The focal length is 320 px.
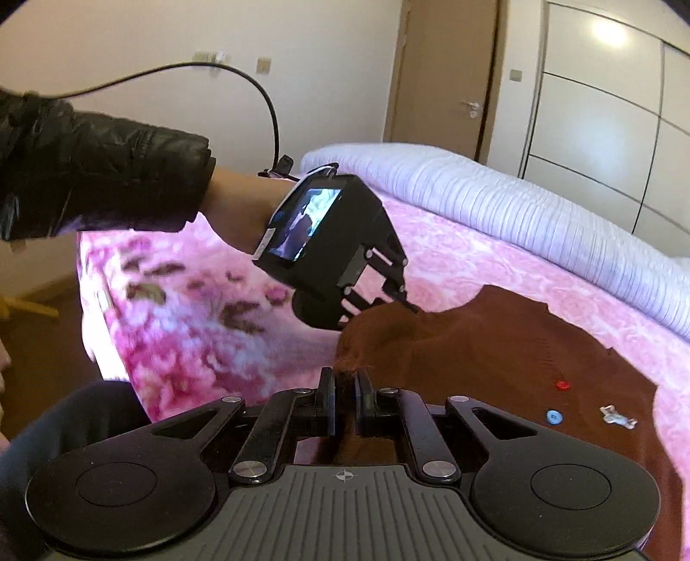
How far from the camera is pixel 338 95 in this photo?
5.561 ft

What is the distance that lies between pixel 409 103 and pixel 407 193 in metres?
1.580

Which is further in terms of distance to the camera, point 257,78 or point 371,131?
point 371,131

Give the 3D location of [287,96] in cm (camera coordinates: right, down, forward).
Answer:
(-31.8, -107.0, 143.1)

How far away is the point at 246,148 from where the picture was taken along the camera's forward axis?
1.410 m

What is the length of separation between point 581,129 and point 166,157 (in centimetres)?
217.5

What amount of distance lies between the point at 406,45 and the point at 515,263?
2111 millimetres

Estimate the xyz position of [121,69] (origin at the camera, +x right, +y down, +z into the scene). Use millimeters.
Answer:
(-844, -854, 732)

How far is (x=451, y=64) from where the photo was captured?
168.1 cm

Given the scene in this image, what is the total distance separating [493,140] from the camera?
5.864 ft

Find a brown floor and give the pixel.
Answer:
(39, 327)

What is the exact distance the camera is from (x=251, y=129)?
137.3cm

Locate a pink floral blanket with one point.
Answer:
[224,302]

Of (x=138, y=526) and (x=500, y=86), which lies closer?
(x=138, y=526)

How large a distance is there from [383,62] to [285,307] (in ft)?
7.414

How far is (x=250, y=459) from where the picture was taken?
5.9 centimetres

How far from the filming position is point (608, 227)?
2.166 ft

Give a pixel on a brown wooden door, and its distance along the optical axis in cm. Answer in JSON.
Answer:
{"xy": [448, 77], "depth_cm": 173.8}

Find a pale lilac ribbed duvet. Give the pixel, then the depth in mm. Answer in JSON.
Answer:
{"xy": [517, 207], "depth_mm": 722}

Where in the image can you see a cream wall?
(215, 34)

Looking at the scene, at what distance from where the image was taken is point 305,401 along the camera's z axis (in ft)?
0.317
